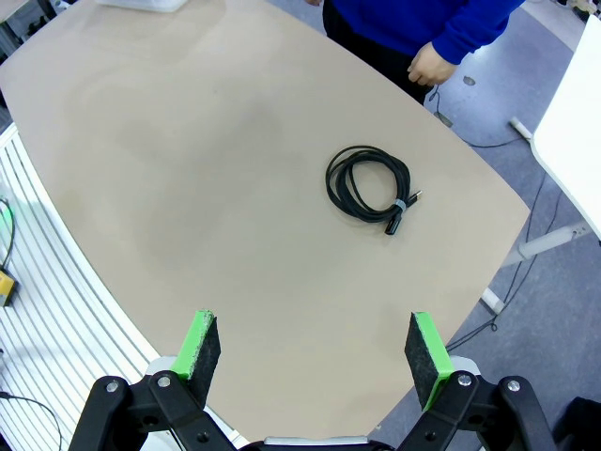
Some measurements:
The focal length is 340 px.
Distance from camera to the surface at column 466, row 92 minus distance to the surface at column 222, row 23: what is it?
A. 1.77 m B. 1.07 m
B
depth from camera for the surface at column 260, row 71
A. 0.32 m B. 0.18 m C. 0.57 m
C
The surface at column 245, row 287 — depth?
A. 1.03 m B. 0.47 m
B
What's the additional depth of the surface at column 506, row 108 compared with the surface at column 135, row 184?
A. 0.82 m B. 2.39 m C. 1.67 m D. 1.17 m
D
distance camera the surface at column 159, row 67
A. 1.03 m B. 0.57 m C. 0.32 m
B
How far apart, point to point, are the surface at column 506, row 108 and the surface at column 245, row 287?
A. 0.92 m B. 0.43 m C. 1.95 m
C
